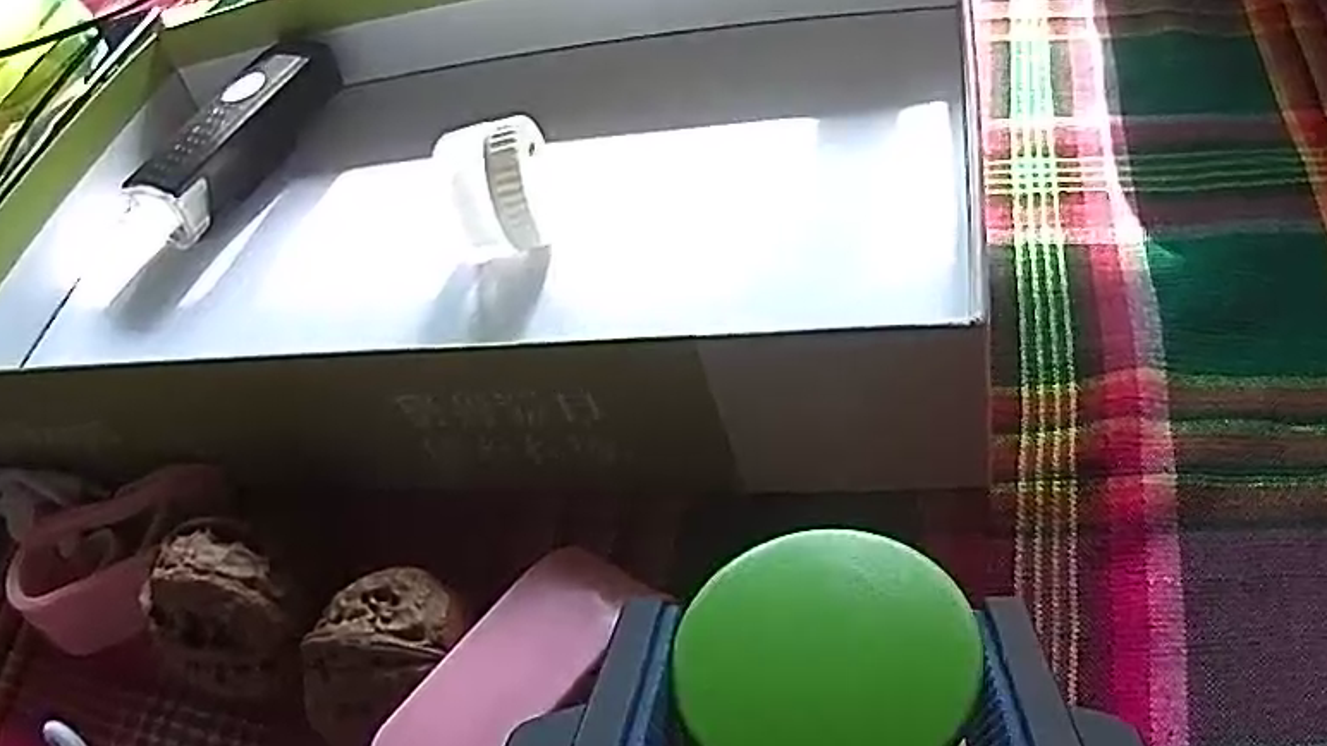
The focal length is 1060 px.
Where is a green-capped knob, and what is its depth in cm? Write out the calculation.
Pixel: (825, 672)
Edge pixels: (672, 684), (972, 720)
Size in the image = sqrt((972 - 672)^2 + (720 - 684)^2) = 302 px
True size ≈ 3.2 cm
Distance from the camera = focal length * true size / size in the image = 1060 * 3.2 / 302 = 11.2 cm
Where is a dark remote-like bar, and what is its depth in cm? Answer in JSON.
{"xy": [229, 131], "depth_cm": 23.8}
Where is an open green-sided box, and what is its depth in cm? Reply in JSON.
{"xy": [478, 423], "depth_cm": 15.4}
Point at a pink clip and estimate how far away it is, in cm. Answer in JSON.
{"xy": [91, 569], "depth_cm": 15.8}
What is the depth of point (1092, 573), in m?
0.147
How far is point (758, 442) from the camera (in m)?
0.151
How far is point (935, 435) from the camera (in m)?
0.147
